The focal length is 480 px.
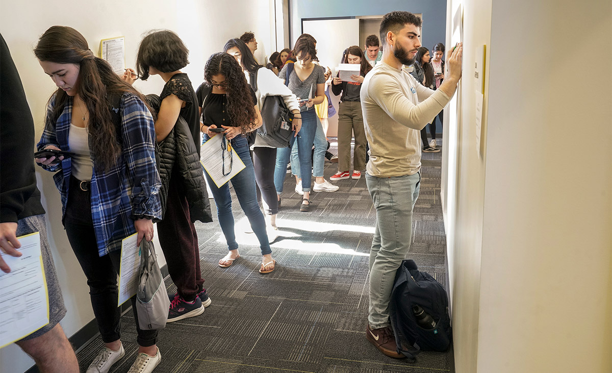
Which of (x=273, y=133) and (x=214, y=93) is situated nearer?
(x=214, y=93)

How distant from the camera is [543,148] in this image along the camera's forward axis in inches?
42.6

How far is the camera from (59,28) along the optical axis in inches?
68.6

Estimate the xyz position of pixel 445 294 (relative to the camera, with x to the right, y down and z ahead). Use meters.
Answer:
(0.66, 0.50, 2.24)

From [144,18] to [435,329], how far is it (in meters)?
2.32

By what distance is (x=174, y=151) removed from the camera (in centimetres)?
227

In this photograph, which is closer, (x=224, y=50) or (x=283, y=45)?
(x=224, y=50)

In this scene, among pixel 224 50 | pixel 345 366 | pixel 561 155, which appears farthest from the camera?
pixel 224 50

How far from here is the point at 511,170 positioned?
1119 mm

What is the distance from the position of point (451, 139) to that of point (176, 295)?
1.96 m

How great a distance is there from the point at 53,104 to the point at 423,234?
2.70 m

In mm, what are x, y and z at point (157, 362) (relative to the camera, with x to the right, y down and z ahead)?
(-682, 805, 2193)

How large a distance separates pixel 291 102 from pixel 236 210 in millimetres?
1406

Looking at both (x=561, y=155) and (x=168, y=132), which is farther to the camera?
(x=168, y=132)

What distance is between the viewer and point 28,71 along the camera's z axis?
200 centimetres

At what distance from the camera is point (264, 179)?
3510mm

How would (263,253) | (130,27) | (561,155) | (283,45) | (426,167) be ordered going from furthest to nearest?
1. (283,45)
2. (426,167)
3. (263,253)
4. (130,27)
5. (561,155)

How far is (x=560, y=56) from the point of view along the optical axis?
1.03 meters

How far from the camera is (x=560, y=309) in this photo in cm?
114

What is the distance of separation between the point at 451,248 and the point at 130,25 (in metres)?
2.17

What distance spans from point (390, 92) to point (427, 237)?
1.94 meters

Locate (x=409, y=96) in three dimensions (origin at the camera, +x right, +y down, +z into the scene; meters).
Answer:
(0.44, -0.39, 2.06)

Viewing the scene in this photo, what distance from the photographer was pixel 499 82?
1086mm
